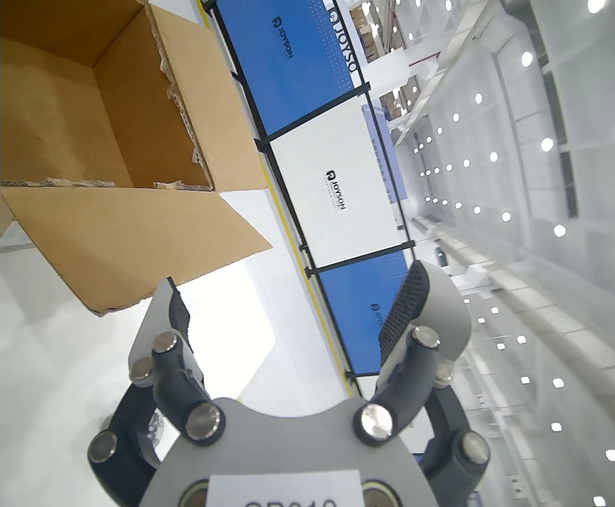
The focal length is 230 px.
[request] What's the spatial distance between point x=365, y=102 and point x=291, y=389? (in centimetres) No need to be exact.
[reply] roughly 251 cm
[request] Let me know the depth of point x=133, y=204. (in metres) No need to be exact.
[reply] roughly 0.20 m
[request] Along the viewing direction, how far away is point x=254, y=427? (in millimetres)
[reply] roughly 57 mm
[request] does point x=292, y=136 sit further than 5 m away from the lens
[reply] no
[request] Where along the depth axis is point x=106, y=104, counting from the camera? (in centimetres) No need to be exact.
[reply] roughly 35 cm
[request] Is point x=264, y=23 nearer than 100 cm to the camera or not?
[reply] no
